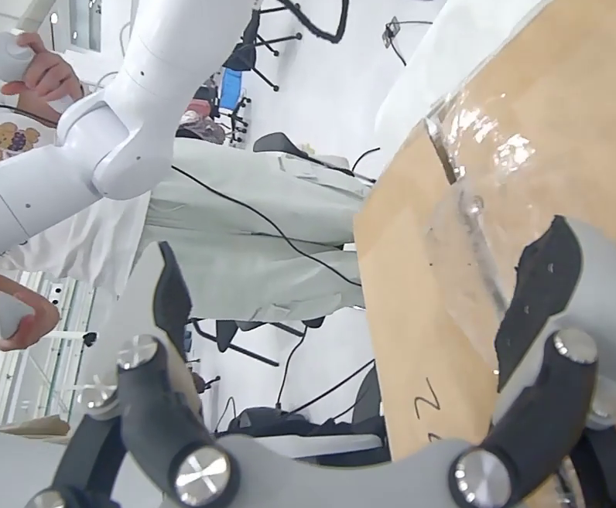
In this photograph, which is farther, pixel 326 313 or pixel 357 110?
pixel 357 110

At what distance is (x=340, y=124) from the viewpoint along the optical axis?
1.961m

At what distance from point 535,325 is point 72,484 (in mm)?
98

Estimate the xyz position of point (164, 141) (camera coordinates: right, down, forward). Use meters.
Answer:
(-0.170, -0.132, 0.441)

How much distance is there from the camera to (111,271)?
687 mm

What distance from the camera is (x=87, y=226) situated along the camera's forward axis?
64.7 cm

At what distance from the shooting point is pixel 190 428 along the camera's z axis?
6.9cm

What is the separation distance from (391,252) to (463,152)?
78 mm

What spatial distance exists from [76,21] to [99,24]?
303 mm

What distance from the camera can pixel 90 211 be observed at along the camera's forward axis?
0.640 m

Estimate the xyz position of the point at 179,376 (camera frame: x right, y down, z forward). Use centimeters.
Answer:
(-2.7, 2.5, 8.2)

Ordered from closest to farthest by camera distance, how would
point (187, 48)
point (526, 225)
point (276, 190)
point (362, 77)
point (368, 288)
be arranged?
point (526, 225) < point (368, 288) < point (187, 48) < point (276, 190) < point (362, 77)

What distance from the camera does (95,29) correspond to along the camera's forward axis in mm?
5138

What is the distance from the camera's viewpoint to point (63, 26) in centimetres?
507.4

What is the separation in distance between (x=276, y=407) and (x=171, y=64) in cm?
209.9

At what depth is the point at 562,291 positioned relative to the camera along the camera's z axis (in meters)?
0.073

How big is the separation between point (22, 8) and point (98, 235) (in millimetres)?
6032

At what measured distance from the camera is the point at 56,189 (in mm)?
427

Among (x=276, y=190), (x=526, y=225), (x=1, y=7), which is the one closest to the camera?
(x=526, y=225)

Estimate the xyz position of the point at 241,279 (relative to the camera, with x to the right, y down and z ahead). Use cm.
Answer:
(-13.1, 4.6, 74.3)

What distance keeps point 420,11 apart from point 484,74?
1601 mm

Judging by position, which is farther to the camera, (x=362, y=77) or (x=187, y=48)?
(x=362, y=77)

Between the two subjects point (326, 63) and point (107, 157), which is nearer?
point (107, 157)
